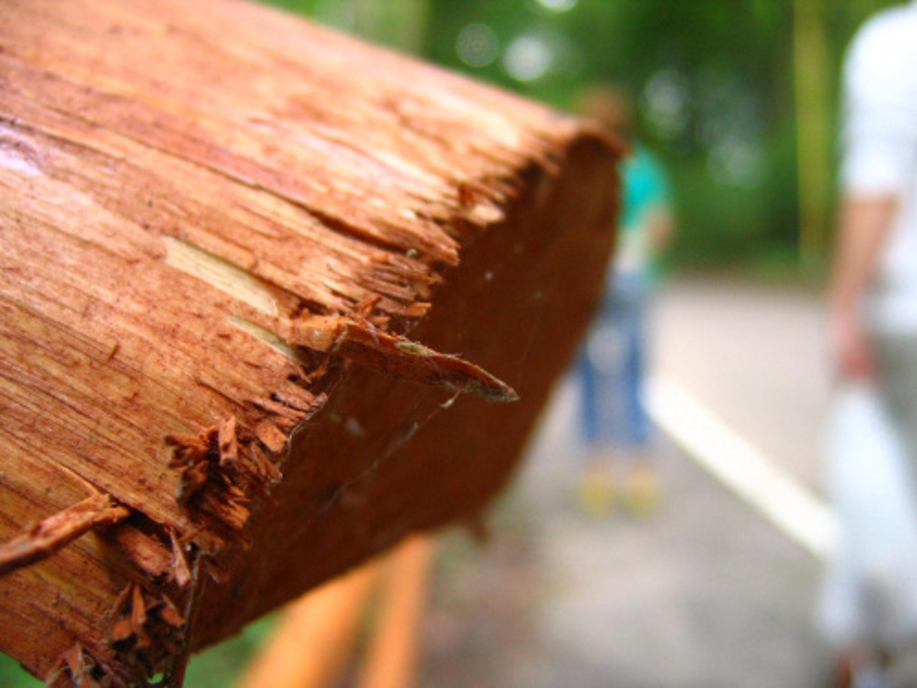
- The blurred person at x=622, y=329 is how far from the camera?
(A) 790cm
(B) 288cm
(C) 477cm
- (C)
- If I'm looking through this camera, how far away is the blue jeans at x=617, y=369?
(A) 302cm
(B) 487cm
(C) 786cm
- (B)
- Tell me the distance from the camera to the point at x=224, y=250.
(A) 85cm
(B) 162cm
(C) 45cm
- (B)
